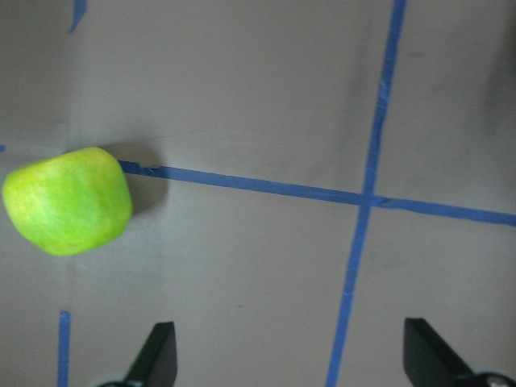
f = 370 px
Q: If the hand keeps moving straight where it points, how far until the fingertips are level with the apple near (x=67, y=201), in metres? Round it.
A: Roughly 0.10 m.
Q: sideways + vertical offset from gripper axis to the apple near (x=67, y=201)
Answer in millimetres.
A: Go 143 mm to the left and 41 mm up.
